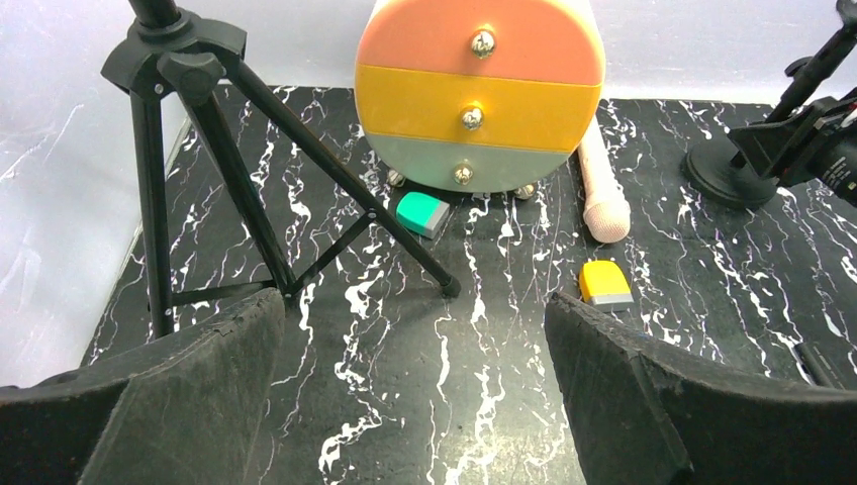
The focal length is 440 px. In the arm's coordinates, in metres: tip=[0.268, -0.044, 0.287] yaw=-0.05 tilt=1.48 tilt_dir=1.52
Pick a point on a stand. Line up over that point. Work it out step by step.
Stand: pixel (180, 53)
Where the gripper would land: (407, 447)
Error right in the image ≈ -0.116 m
Error up in the image ≈ 0.127 m
Image right, in the arm's axes = (cos(yaw), sin(yaw)) = (cos(-0.05), sin(-0.05)) = (0.999, -0.050)
Image up, in the arm's axes = (-sin(yaw), cos(yaw)) = (0.050, 0.999)
Move = error right × image right + error up × image up = -0.116 × (0.999, -0.050) + 0.127 × (0.050, 0.999) = (-0.110, 0.133) m
Target = tip + move = (0.268, -0.044) + (-0.110, 0.133) = (0.158, 0.089) m
Length of the move = √((-0.110)² + 0.133²) = 0.173 m
Lined up before moving (within 0.02 m)? 0.173 ≥ 0.02, so no
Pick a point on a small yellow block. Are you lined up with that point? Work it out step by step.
Small yellow block: pixel (605, 288)
Where the gripper would land: (407, 447)
Error right in the image ≈ 0.199 m
Error up in the image ≈ 0.147 m
Image right, in the arm's axes = (cos(yaw), sin(yaw)) = (cos(-0.05), sin(-0.05)) = (0.999, -0.050)
Image up, in the arm's axes = (-sin(yaw), cos(yaw)) = (0.050, 0.999)
Move = error right × image right + error up × image up = 0.199 × (0.999, -0.050) + 0.147 × (0.050, 0.999) = (0.206, 0.137) m
Target = tip + move = (0.268, -0.044) + (0.206, 0.137) = (0.474, 0.093) m
Length of the move = √(0.206² + 0.137²) = 0.247 m
Lined up (within 0.02 m)? 0.247 ≥ 0.02, so no
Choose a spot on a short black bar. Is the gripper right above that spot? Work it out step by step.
Short black bar: pixel (221, 292)
Where the gripper would land: (407, 447)
Error right in the image ≈ -0.155 m
Error up in the image ≈ 0.101 m
Image right, in the arm's axes = (cos(yaw), sin(yaw)) = (cos(-0.05), sin(-0.05)) = (0.999, -0.050)
Image up, in the arm's axes = (-sin(yaw), cos(yaw)) = (0.050, 0.999)
Move = error right × image right + error up × image up = -0.155 × (0.999, -0.050) + 0.101 × (0.050, 0.999) = (-0.150, 0.109) m
Target = tip + move = (0.268, -0.044) + (-0.150, 0.109) = (0.118, 0.065) m
Length of the move = √((-0.150)² + 0.109²) = 0.185 m
Lined up (within 0.02 m)? 0.185 ≥ 0.02, so no
